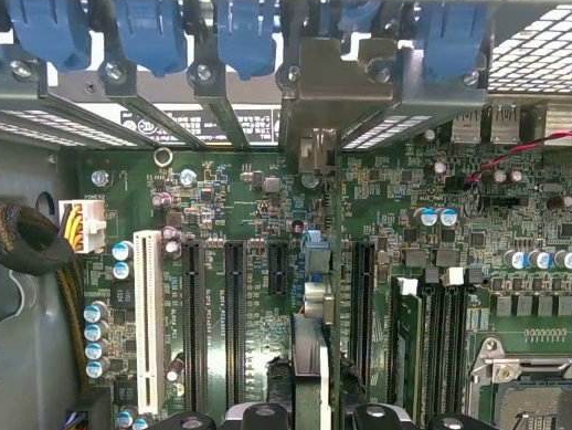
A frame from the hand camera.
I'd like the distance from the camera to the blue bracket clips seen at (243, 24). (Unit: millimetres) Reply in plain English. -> Roughly 86 millimetres.
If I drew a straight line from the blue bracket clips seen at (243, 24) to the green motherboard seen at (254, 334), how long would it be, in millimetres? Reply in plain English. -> The distance is about 158 millimetres.
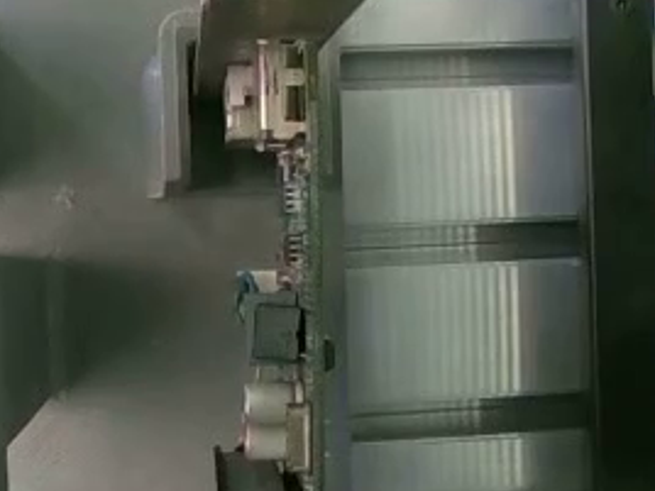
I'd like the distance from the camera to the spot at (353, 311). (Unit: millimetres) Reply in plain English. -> Roughly 220 millimetres.
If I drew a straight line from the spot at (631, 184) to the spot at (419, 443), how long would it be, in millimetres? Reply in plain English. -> The distance is about 73 millimetres.
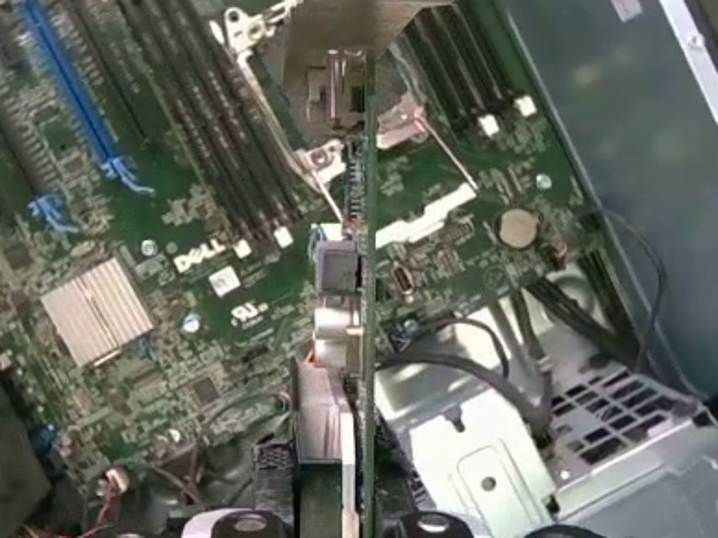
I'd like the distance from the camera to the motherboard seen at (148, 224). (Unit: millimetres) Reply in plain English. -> Roughly 362 millimetres.
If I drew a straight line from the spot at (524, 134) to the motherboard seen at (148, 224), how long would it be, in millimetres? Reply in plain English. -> The distance is about 197 millimetres.
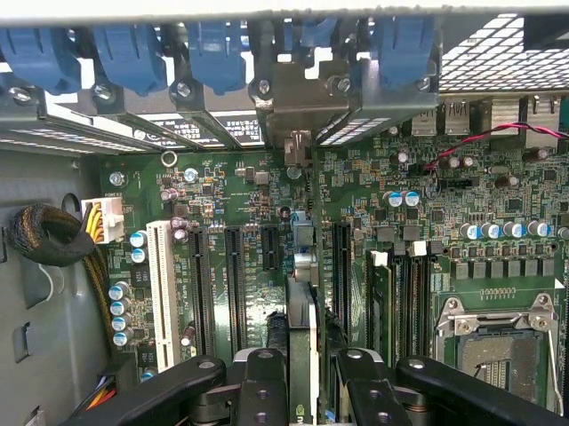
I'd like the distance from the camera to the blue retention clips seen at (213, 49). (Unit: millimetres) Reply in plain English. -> Roughly 75 millimetres.
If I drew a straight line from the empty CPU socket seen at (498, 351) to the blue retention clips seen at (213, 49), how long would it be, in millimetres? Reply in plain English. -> The distance is about 232 millimetres.
